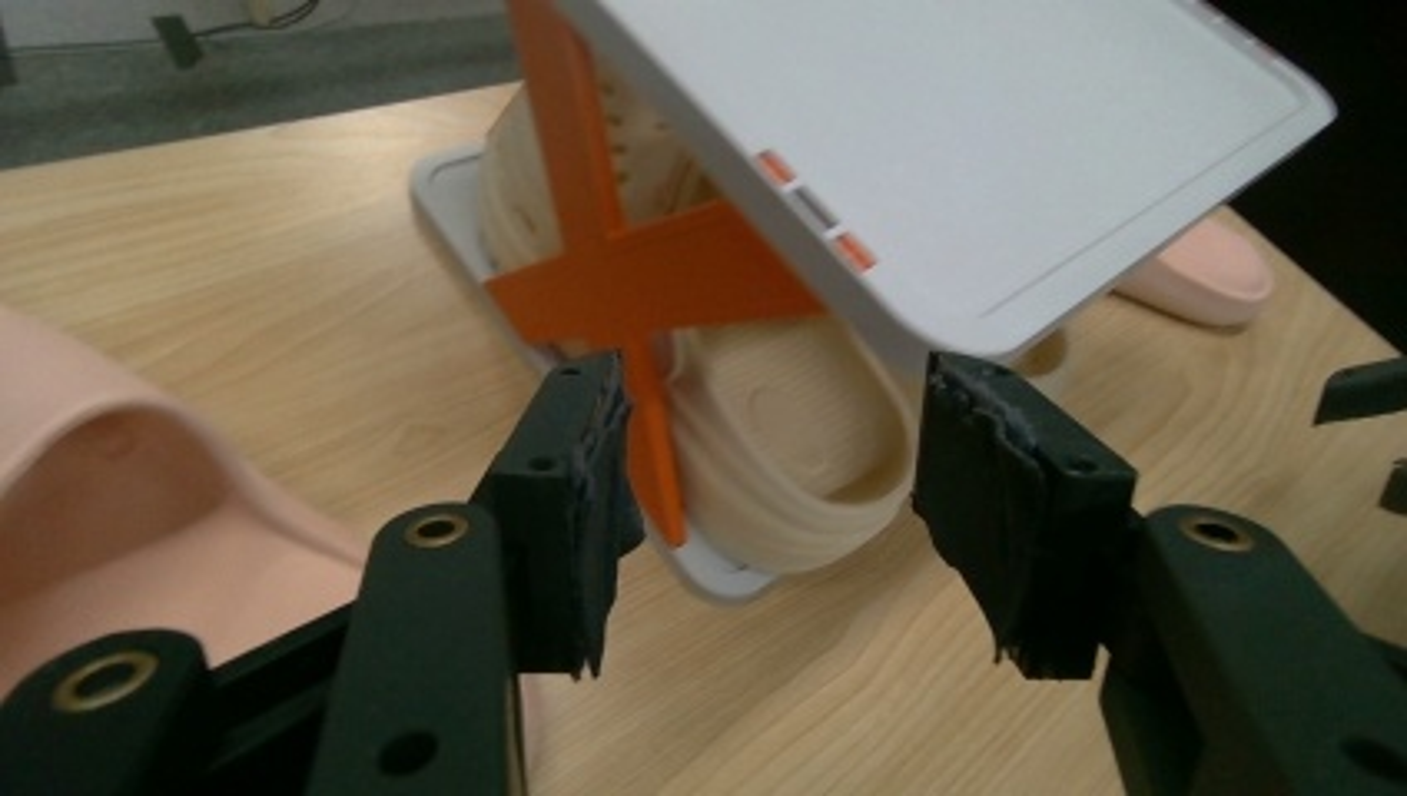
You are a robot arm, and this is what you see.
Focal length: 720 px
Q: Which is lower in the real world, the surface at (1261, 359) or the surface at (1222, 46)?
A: surface at (1261, 359)
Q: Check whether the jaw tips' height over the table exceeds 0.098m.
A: yep
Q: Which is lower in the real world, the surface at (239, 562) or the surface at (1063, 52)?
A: surface at (239, 562)
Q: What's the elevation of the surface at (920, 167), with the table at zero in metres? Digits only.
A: 0.171
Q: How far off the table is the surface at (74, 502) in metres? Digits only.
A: 0.017
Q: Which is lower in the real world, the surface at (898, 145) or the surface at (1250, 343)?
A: surface at (1250, 343)
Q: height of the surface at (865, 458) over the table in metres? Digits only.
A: 0.046
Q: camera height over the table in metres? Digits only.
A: 0.269
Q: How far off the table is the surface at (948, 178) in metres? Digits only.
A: 0.171
